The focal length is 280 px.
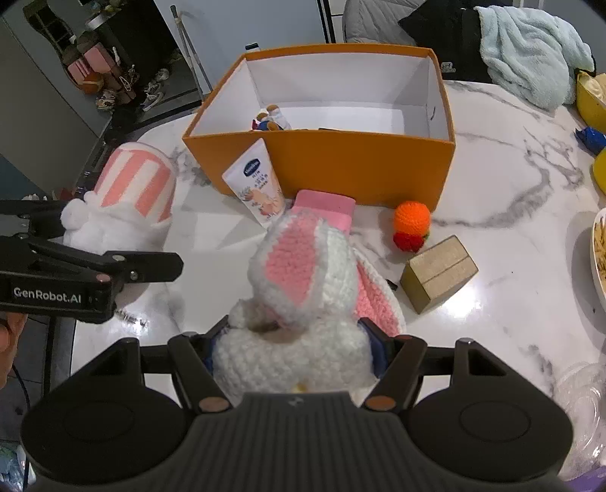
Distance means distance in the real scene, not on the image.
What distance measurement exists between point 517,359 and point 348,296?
0.849ft

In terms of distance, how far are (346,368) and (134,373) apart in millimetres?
73

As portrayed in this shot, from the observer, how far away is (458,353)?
0.076 meters

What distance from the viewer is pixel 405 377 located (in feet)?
0.220

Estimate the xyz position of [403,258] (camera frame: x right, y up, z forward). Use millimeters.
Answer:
(117, -5, 302)

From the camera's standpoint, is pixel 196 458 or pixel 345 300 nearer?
pixel 196 458

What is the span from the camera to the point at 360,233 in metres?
0.326

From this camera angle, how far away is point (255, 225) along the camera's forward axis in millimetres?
366

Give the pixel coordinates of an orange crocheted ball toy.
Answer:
[412,223]

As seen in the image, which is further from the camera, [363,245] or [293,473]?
[363,245]

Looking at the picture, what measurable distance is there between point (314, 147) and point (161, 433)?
283 mm

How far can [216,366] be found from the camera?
0.330 feet

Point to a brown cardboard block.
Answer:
[439,273]

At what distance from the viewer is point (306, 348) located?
0.098 meters

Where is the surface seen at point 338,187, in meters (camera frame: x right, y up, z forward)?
(0.045, 0.079, 0.325)

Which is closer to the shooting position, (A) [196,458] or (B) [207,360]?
(A) [196,458]

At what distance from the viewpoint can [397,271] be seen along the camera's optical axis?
29.7cm

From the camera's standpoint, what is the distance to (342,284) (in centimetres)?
11.4

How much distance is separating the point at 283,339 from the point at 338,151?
0.746 ft
